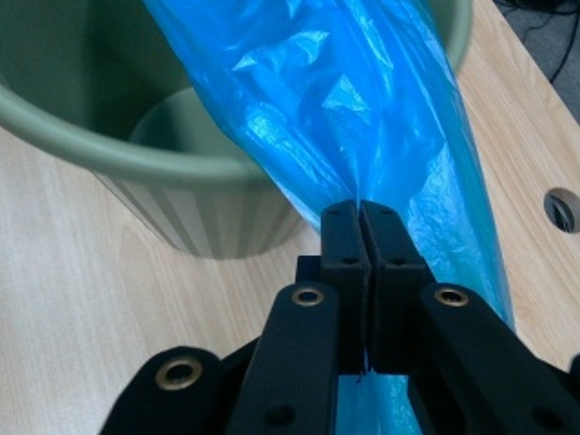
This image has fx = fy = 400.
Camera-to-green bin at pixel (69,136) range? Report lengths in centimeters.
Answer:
Around 11.8 cm
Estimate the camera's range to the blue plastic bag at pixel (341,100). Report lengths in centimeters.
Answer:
Around 13.9 cm
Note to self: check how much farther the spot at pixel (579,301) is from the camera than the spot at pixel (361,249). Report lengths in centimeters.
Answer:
Around 25.3 cm
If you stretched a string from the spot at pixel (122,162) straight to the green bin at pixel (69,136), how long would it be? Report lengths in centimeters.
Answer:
Around 1.5 cm
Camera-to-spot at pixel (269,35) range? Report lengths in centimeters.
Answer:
Around 15.5 cm
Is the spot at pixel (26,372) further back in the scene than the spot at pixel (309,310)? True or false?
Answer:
True
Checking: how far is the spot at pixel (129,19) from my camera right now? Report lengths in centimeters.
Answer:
Around 26.2 cm
